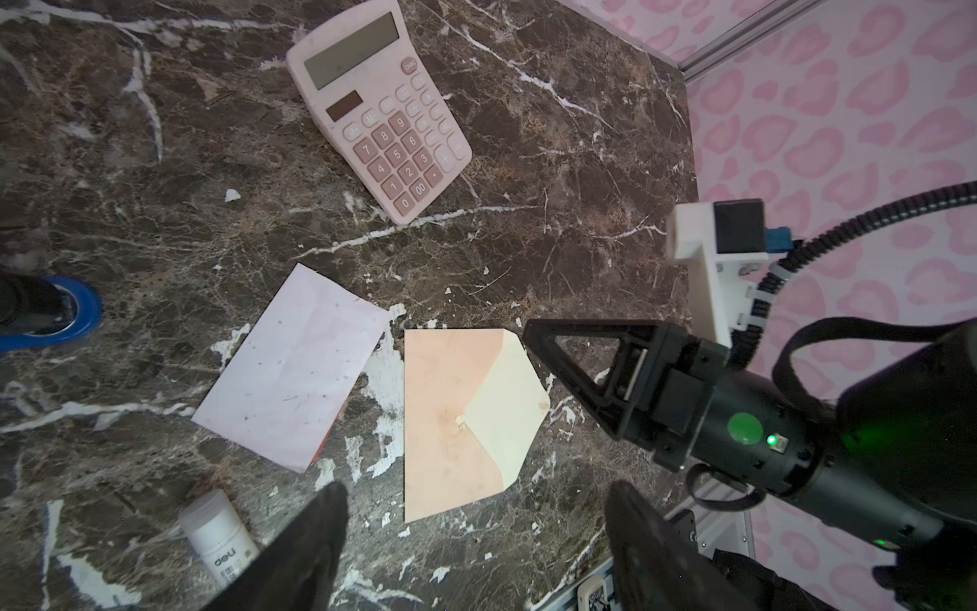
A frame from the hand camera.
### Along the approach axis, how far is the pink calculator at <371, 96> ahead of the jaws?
About 10.9 inches along the axis.

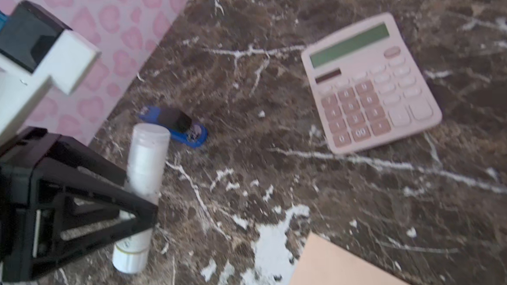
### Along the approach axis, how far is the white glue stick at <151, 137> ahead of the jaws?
About 4.3 inches along the axis.

